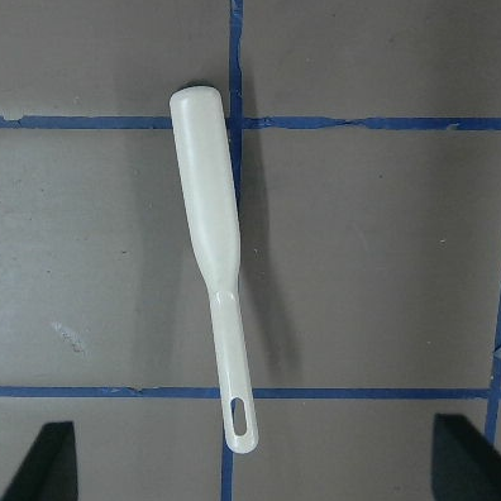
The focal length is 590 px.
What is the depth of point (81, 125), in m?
0.48
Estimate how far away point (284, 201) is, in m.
0.49
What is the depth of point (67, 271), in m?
0.51
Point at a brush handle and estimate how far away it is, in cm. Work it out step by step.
Location: (196, 109)
Edges: (193, 87), (245, 450)
Apparent span = √((245 − 193)² + (450 − 87)²) = 367 px
True span ≈ 27.9 cm
Distance = focal length × true span / apparent span = 590 × 27.9 / 367 = 44.9 cm
